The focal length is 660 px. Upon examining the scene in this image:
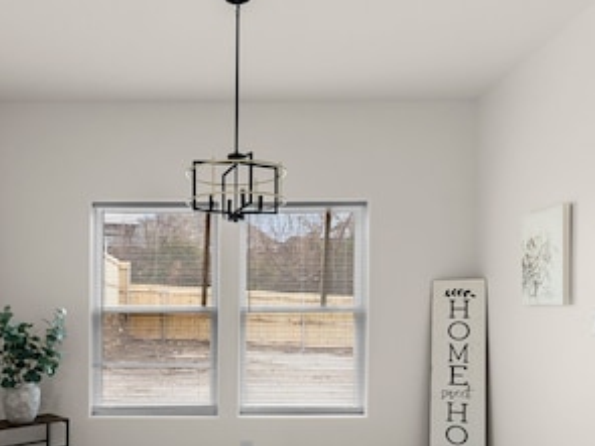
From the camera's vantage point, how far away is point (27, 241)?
4.44 meters

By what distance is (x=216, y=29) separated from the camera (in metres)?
3.54

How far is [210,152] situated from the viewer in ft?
15.4

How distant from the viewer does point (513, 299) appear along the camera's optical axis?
168 inches

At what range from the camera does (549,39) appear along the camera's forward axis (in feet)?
13.1

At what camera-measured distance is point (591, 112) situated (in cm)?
356

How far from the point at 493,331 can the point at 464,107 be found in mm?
1584

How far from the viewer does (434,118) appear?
4941 millimetres

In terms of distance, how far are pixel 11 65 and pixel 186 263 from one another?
67.4 inches

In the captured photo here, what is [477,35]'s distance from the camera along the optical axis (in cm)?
386

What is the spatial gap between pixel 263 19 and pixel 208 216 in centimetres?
160

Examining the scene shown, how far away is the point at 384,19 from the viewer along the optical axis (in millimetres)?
3564

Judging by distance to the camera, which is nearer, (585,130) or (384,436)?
(585,130)

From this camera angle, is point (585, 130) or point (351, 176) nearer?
point (585, 130)

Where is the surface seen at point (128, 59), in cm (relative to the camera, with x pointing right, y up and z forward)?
(-99, 94, 389)

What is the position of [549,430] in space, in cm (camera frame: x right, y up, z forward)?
(137, -116, 378)

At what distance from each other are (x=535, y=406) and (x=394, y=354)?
1035mm

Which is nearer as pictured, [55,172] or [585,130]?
[585,130]

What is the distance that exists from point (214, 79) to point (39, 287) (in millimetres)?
1839

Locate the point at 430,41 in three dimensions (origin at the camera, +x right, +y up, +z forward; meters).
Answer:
(0.70, 0.97, 3.89)

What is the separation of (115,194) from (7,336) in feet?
4.07
